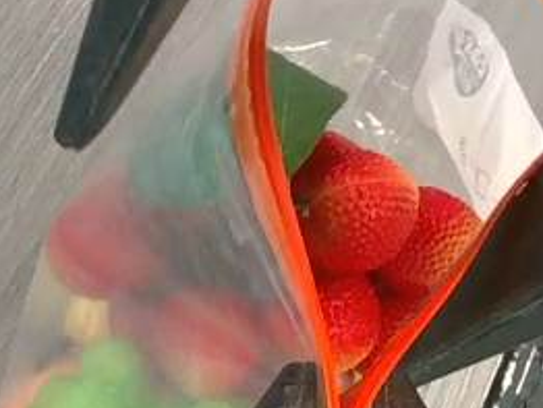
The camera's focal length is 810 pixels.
Question: How far away does pixel 444,400 sit from the point where this was shot? Answer in a sentence.
Answer: That's 41.0 centimeters.

Question: Which lies at a shorter distance from the camera: pixel 305,400 or pixel 506,404? Answer in a sentence.
Answer: I'd say pixel 305,400.

Question: From where the camera sits, does pixel 367,382 lie nearer than pixel 44,67?
Answer: yes

Question: From this vantage point, how far off is pixel 349,226? Answer in a sentence.
Answer: It's about 22.9 centimeters away.

Question: Does pixel 386,313 sit beyond the 20 centimeters mark from the camera?
Answer: yes

Question: How much is the distance from pixel 386,313 to pixel 349,226? Tell me briefly.
Answer: ~3.2 centimeters

